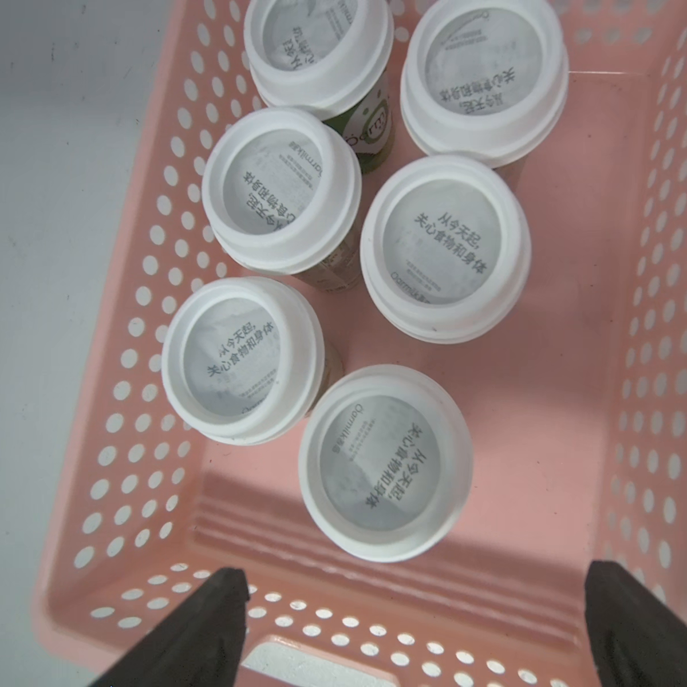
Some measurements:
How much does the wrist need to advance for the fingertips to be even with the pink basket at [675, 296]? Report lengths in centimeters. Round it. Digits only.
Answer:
10
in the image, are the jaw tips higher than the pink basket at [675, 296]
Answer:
no
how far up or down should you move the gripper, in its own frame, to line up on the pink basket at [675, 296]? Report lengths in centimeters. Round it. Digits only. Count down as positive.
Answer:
-4
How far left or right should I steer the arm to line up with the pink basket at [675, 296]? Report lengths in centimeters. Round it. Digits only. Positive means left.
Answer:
-12
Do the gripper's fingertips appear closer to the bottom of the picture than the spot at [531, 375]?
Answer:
yes
